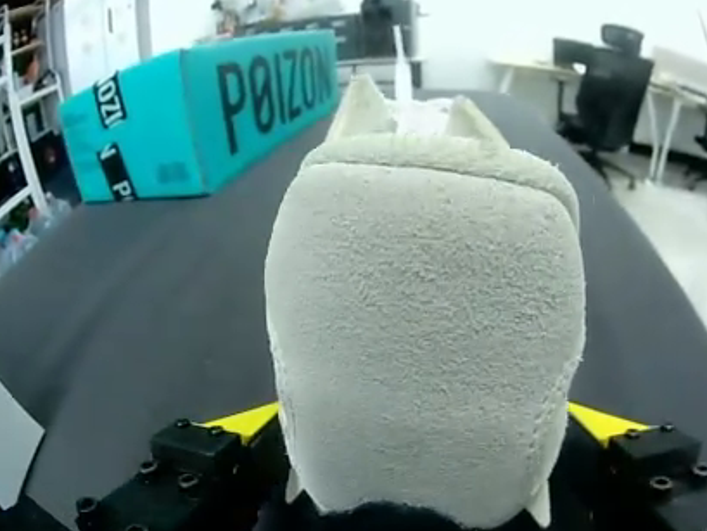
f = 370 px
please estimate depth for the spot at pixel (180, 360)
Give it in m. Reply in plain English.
In camera coordinates, the spot at pixel (180, 360) has a depth of 0.178 m.
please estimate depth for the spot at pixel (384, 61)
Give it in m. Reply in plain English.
In camera coordinates, the spot at pixel (384, 61) has a depth of 2.402 m.
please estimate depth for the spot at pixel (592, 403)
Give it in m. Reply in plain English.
In camera coordinates, the spot at pixel (592, 403) has a depth of 0.124 m.
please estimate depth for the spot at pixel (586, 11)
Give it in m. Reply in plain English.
In camera coordinates, the spot at pixel (586, 11) has a depth of 1.967 m.
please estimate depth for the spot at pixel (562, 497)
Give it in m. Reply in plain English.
In camera coordinates, the spot at pixel (562, 497) has a depth of 0.095 m.
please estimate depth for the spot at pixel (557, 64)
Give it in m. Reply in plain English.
In camera coordinates, the spot at pixel (557, 64) has a depth of 2.147 m.
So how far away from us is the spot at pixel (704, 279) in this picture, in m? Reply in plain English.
The photo places the spot at pixel (704, 279) at a depth of 1.128 m.
